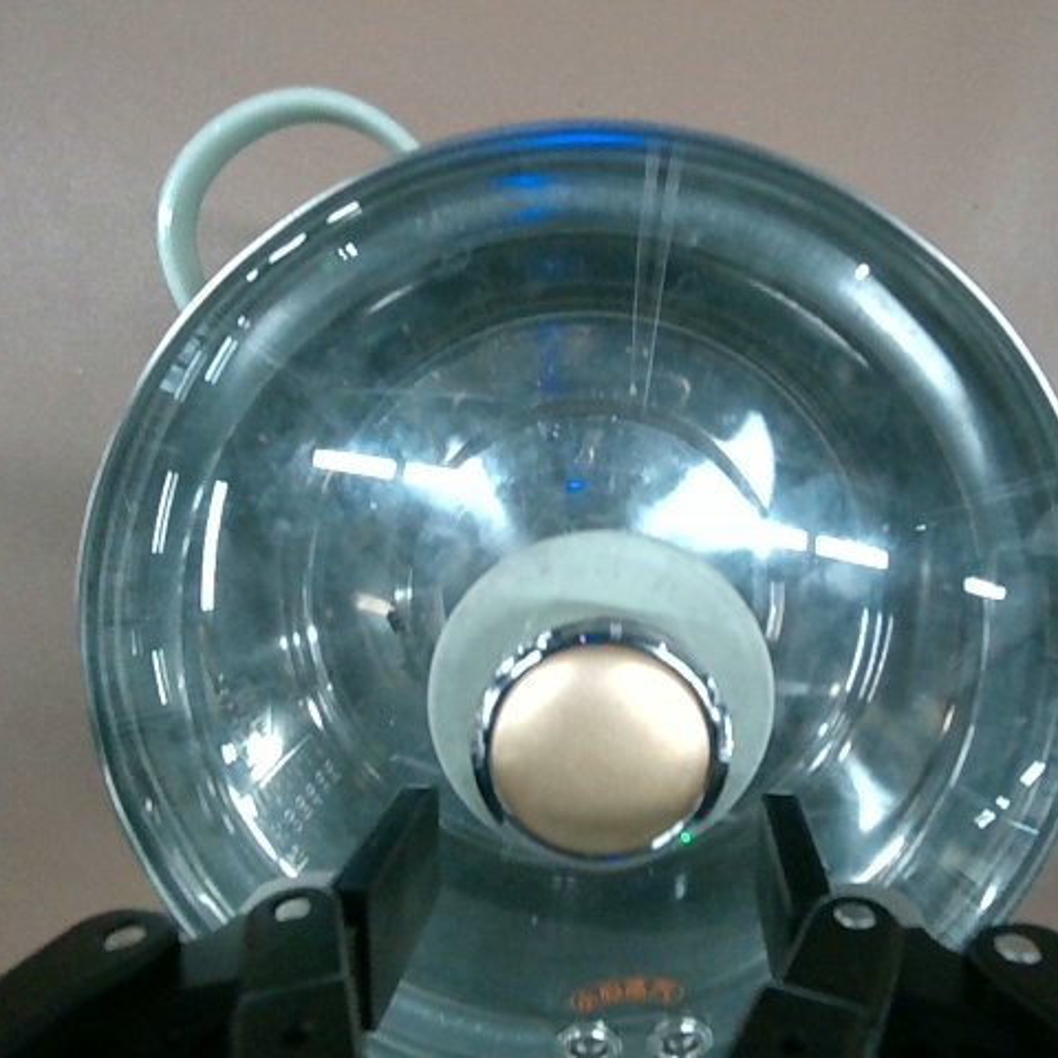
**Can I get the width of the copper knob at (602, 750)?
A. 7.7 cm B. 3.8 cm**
B

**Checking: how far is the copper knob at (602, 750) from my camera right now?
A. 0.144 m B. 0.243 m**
A

